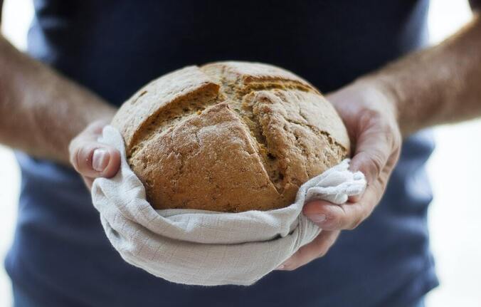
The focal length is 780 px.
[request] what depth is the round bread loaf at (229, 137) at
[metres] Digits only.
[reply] 0.715
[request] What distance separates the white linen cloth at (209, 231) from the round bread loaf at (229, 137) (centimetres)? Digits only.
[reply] 8.9
